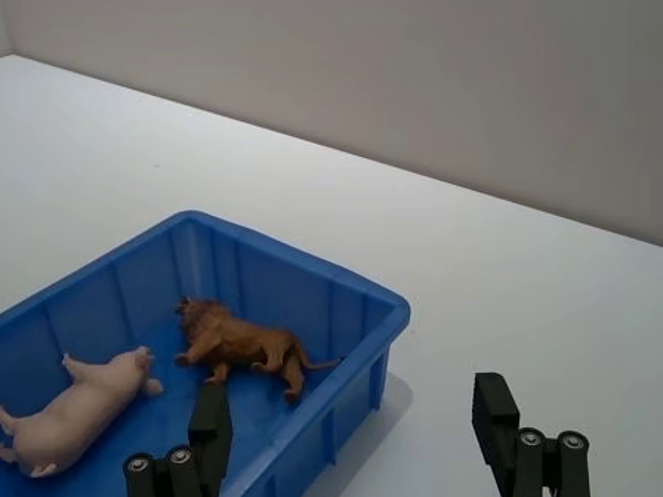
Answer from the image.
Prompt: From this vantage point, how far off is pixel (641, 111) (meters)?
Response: about 0.471 m

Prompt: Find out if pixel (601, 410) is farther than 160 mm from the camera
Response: yes

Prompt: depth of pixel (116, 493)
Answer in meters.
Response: about 0.304 m

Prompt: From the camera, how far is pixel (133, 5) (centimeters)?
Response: about 71.4 cm

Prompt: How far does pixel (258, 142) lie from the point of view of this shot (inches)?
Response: about 25.7 in

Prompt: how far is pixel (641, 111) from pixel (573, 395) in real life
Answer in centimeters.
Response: about 25.0 cm

